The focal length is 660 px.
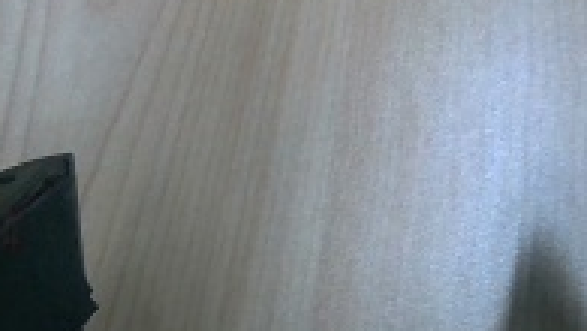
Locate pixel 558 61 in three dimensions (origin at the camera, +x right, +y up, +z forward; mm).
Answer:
(50, 20, 123)

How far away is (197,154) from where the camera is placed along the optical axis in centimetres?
11.4

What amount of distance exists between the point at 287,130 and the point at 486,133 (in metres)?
0.04

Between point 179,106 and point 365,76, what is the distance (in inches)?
1.35

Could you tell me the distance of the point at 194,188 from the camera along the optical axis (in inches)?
4.42

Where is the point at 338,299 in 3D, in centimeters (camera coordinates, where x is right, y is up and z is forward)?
(0.7, -2.2, 10.7)

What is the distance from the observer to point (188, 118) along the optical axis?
0.12 m

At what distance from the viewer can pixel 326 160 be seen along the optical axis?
0.377ft

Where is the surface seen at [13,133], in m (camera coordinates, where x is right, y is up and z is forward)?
(-0.049, 0.006, 0.114)

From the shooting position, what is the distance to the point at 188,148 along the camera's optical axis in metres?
0.11

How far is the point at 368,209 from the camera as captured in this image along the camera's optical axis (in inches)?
4.42

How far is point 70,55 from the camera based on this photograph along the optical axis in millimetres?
119

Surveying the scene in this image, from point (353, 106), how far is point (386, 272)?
0.099 feet

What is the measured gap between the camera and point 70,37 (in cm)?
12.0

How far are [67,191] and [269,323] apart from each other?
3.9 cm

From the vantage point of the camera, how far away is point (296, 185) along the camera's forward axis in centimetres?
11.3

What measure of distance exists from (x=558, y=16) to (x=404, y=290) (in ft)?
0.20
